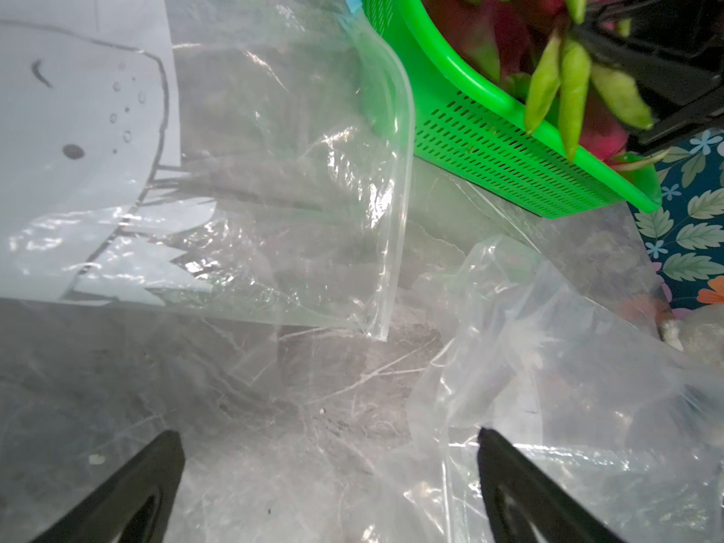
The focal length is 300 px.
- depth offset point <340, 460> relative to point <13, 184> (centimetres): 10.0
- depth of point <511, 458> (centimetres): 8.2
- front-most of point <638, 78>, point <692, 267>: point <638, 78>
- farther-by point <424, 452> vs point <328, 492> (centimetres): 4.4
